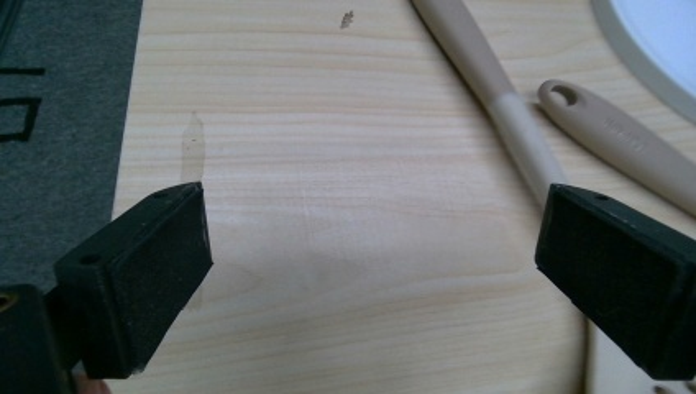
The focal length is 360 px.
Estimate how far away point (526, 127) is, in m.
0.17
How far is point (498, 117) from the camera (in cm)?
17.5
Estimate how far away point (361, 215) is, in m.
0.16
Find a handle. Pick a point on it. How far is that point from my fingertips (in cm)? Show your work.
Where the fingertips would meet: at (380, 217), depth ≈ 11.2 cm
Handle: at (603, 127), depth ≈ 17.8 cm
Forward = object depth − fingertip depth = 17.8 − 11.2 = 6.6 cm
Right of the fingertips ≈ 11.9 cm
Down from the fingertips ≈ -4.2 cm
Distance = √(forward² + right² + down²) = √(6.6² + 11.9² + (-4.2)²) = 14.2 cm
